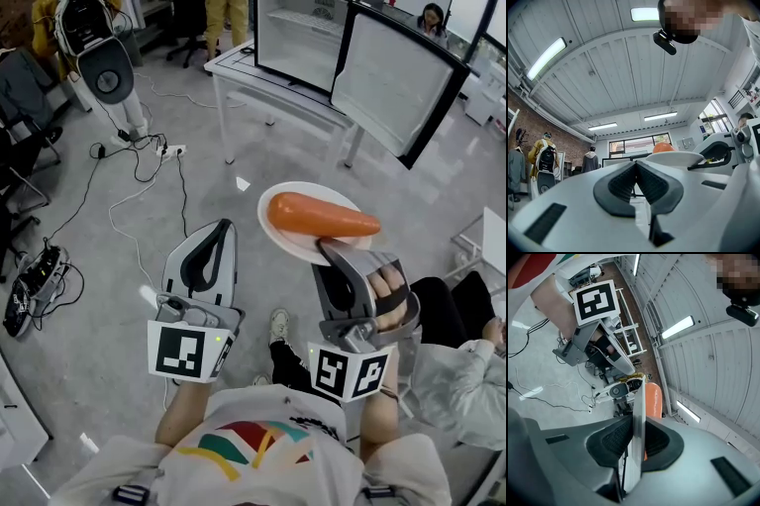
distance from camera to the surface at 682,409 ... 297 cm
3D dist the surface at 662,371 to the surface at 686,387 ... 119 cm
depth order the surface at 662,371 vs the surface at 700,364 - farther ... the surface at 662,371
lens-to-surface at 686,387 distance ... 226 cm
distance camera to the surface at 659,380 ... 351 cm
